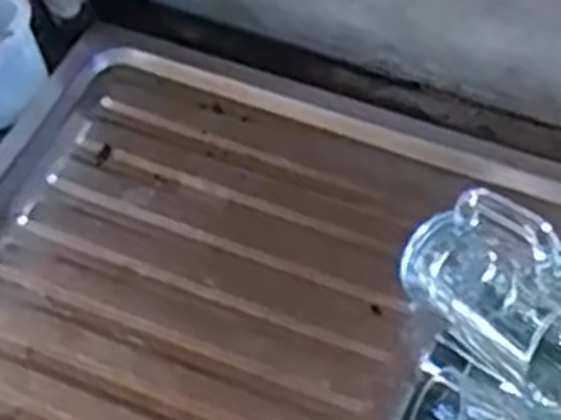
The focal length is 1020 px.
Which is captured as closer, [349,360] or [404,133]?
[349,360]

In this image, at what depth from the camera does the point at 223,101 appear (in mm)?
772

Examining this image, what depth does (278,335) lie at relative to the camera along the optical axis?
25.94 inches

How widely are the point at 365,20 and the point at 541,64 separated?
13.1cm

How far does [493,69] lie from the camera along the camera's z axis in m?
0.704

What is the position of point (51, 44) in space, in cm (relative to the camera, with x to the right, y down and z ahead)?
(-17.3, -12.6, 80.2)

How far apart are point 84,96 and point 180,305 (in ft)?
0.640

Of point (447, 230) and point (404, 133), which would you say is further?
point (404, 133)

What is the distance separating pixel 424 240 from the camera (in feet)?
2.013

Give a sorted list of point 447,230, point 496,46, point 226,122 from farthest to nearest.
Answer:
point 226,122, point 496,46, point 447,230

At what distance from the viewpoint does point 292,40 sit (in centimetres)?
77.4

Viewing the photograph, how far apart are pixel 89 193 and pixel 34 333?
0.362 feet

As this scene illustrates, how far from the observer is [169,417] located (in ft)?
2.048

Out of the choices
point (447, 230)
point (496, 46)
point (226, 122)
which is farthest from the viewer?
point (226, 122)

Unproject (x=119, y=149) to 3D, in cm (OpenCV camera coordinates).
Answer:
(-11.4, -4.3, 74.7)

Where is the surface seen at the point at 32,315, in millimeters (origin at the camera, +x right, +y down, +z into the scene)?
(-160, 69, 684)

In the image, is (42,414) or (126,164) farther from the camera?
(126,164)

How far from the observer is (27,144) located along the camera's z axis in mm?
758

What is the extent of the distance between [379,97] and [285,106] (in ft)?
0.229

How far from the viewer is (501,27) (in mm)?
669

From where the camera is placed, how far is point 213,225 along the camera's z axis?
717 mm

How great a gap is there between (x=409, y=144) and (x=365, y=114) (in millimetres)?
41

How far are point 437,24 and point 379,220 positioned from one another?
0.142m
